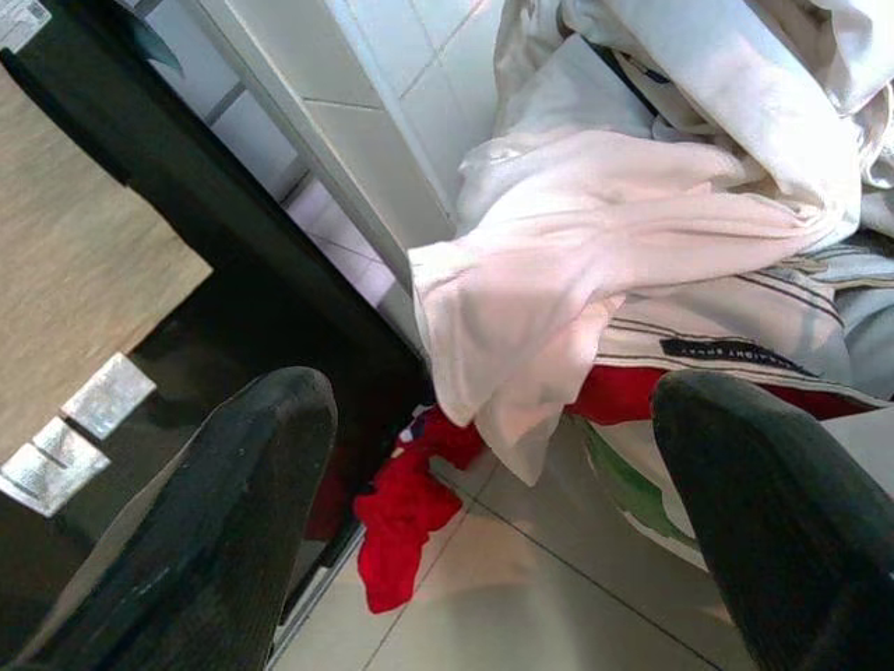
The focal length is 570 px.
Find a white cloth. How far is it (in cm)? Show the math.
Location: (584, 206)
Opposite edges: (465, 424), (699, 144)
Apparent size = √((699 − 465)² + (424 − 144)²) = 365 px
Physical size ≈ 16.5 cm
Distance = focal length × physical size ÷ apparent size = 570 × 16.5 ÷ 365 = 25.8 cm
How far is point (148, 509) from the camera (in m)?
0.061
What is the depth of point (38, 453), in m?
0.533
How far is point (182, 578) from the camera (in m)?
0.055
